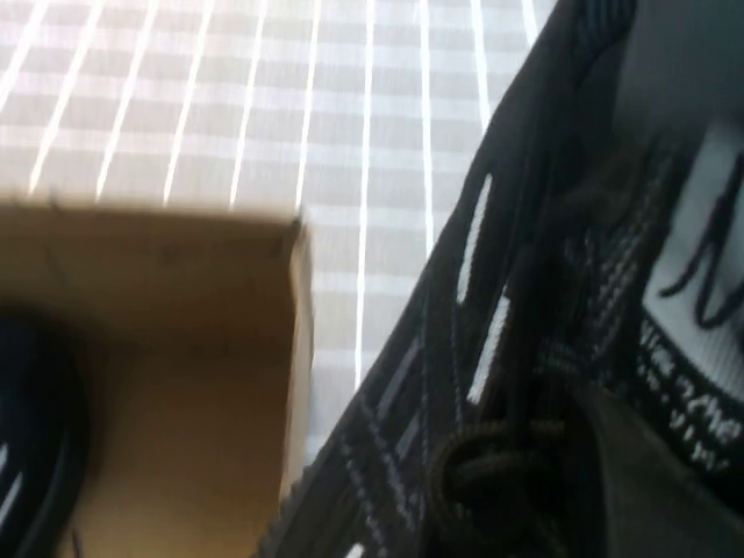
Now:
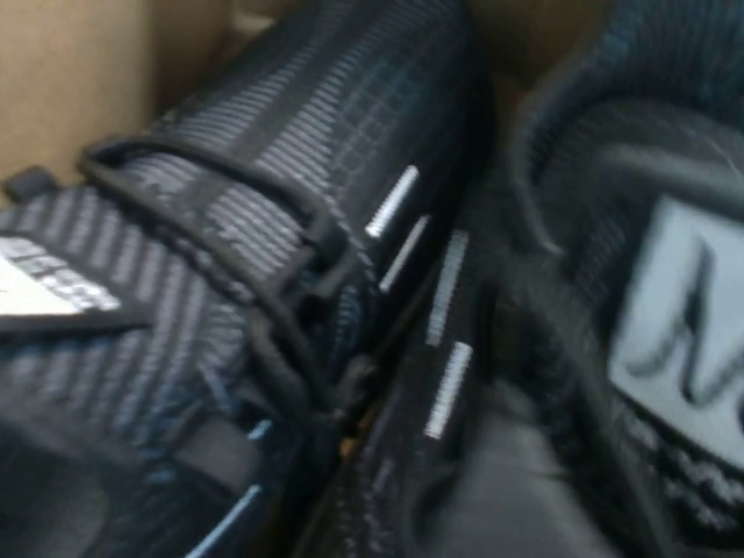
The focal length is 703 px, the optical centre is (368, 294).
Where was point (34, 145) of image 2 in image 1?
out of view
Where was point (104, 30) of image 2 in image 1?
out of view
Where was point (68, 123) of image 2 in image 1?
out of view
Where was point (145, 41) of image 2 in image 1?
out of view
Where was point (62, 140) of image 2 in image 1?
out of view
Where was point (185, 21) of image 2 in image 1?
out of view
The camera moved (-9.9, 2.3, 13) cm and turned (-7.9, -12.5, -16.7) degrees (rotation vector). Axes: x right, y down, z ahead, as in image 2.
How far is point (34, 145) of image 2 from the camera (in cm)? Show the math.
In image 1: out of view, so can't triangulate
Depth by eye ~ 17.5 cm
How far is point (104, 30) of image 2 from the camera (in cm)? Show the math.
In image 1: out of view, so can't triangulate
Depth by eye ~ 18.6 cm
